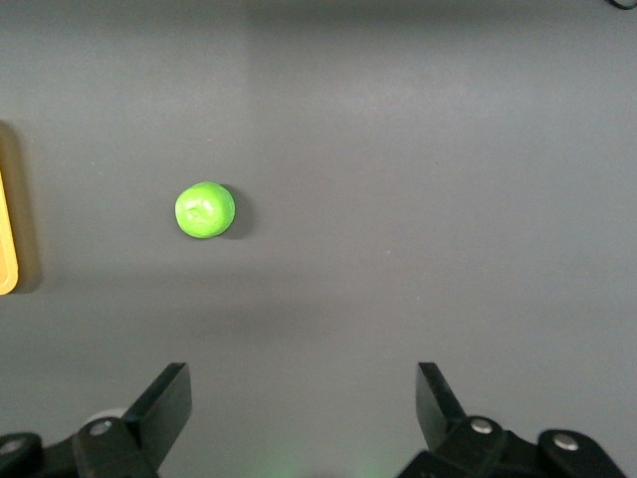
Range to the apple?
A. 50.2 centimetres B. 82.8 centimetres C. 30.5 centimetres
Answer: A
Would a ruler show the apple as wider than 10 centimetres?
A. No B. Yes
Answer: A
